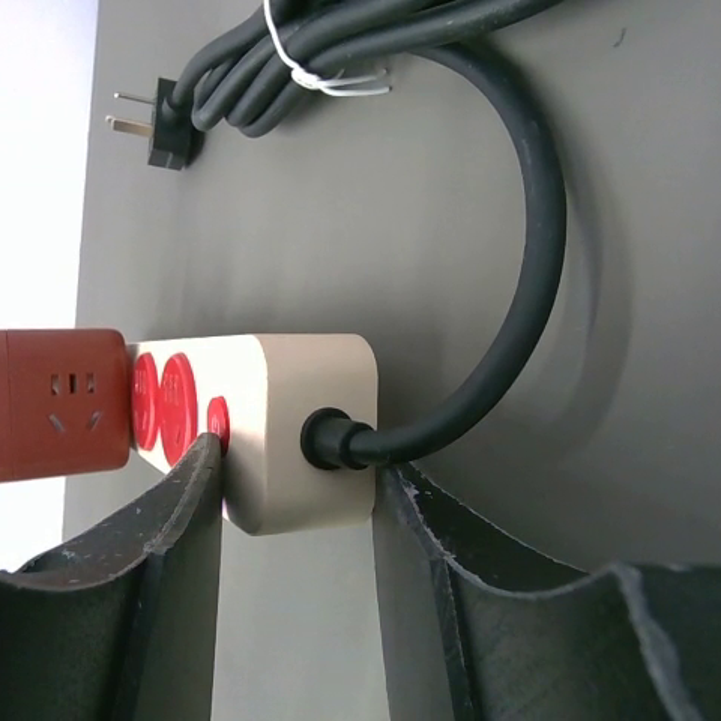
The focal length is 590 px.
In this image, the orange-red adapter sits on the gripper's left.
In this image, the black plug sits on the gripper's left.
Straight-line range from the fingertips to the cream power strip: 0.03 metres.
The fingertips would draw even with the black plug after a forward move of 0.18 metres.
